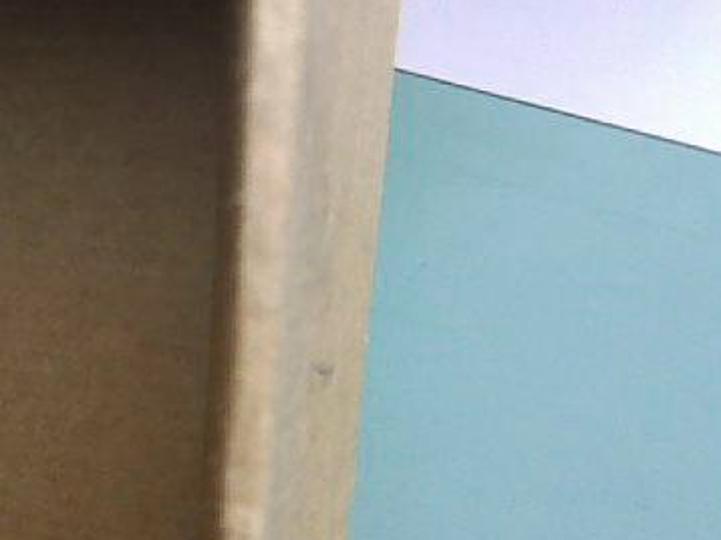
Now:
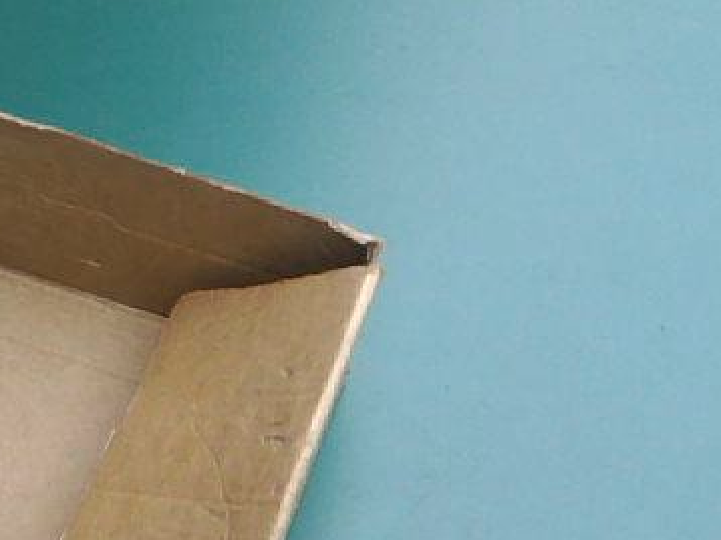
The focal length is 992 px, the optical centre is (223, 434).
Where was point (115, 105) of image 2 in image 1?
hidden
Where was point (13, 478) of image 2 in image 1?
out of view
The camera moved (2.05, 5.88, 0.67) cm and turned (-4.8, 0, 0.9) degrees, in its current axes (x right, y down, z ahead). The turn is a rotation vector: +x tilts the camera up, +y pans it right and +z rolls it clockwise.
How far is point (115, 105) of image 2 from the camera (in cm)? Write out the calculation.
Same point in image 1: hidden, so can't triangulate
Estimated depth ≈ 45.5 cm
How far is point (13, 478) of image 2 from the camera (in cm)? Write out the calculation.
Same point in image 1: out of view, so can't triangulate
Estimated depth ≈ 40.0 cm
